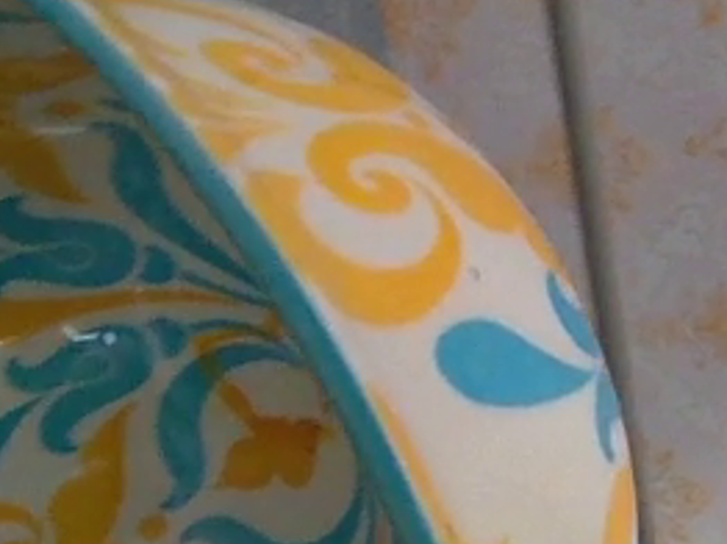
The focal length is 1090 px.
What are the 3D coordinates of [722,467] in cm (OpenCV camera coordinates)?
(14.5, 7.9, 42.1)

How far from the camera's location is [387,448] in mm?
67

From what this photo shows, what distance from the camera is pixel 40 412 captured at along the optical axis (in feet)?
0.485

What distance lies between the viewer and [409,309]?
0.075m

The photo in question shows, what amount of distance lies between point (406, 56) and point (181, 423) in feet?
1.088

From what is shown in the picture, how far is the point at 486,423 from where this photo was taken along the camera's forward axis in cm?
7.6

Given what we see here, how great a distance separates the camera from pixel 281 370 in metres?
0.145

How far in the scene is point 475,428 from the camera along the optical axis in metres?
0.075

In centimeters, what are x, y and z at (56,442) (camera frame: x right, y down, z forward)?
(-3.9, 2.2, 14.8)

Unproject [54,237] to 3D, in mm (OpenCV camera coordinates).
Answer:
(-38, -4, 143)

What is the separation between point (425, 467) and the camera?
0.227ft

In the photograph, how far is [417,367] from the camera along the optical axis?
0.073 metres

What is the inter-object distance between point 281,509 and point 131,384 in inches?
1.01

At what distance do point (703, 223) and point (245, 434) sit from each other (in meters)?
0.293

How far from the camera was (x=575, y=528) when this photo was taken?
0.082m
